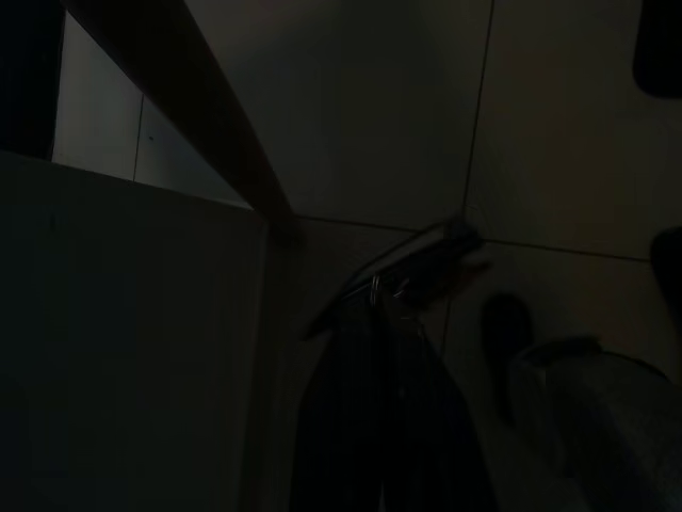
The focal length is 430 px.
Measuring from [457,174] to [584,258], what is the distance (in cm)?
21.5

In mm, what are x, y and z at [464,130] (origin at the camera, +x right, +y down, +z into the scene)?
(184, -188, 628)

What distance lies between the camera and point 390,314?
9.4 cm

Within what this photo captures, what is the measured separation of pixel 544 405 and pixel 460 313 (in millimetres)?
317

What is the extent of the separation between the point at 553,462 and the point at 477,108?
0.490 m

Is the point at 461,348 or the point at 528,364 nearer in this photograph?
the point at 528,364

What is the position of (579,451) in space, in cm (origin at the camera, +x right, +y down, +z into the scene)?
(15.0, 12.1, 26.5)

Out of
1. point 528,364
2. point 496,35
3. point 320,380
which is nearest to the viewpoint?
point 320,380

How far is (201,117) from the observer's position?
24.8cm

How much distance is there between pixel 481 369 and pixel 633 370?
15.19 inches

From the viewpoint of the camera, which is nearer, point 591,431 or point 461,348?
point 591,431

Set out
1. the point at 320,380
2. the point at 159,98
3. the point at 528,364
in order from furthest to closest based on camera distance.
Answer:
the point at 528,364 → the point at 159,98 → the point at 320,380

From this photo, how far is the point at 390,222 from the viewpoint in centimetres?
64.8

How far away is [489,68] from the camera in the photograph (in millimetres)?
622

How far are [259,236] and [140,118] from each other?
331mm

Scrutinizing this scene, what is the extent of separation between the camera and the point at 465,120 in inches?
24.72

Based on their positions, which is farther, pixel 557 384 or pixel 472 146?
pixel 472 146

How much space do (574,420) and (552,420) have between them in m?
0.034

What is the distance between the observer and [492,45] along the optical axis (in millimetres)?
621

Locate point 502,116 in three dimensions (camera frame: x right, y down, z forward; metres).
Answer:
(0.238, -0.207, 0.620)

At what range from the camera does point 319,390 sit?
0.075m

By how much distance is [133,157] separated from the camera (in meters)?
0.718

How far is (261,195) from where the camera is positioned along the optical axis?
1.281 ft
